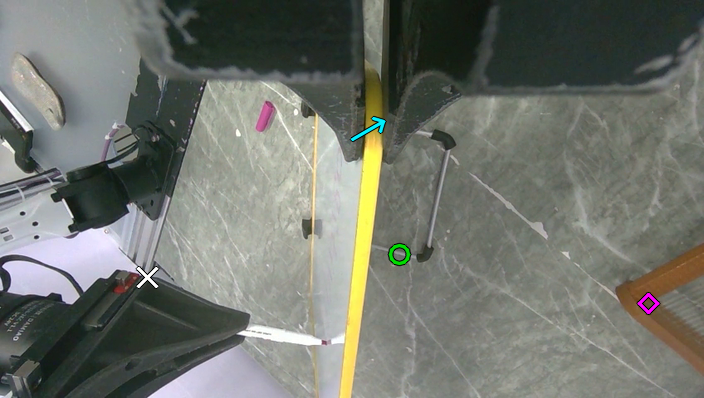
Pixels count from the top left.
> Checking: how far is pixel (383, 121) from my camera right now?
9.8 centimetres.
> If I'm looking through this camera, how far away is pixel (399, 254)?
44.0 centimetres.
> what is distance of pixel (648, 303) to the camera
31.9 centimetres.
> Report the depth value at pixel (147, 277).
26.0 centimetres.
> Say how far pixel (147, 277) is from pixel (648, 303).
42.3 centimetres.
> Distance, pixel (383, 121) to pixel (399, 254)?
35.8 centimetres.
